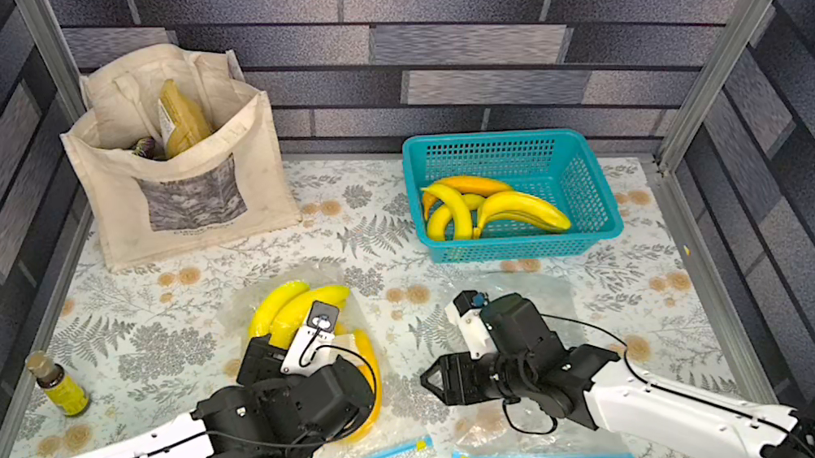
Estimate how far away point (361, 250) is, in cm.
109.1
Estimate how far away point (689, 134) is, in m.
1.193
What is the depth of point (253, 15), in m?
1.026
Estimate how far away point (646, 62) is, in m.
1.101
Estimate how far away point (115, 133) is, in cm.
102.9
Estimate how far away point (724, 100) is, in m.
1.093
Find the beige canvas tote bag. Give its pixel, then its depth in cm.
(236, 184), 98.6 cm
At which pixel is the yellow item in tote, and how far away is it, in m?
(191, 123), 0.957 m
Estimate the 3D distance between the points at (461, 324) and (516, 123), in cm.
56.2
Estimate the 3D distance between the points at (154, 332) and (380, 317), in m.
0.377
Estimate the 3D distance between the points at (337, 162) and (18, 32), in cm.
60.8
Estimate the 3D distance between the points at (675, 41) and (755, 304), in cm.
48.2
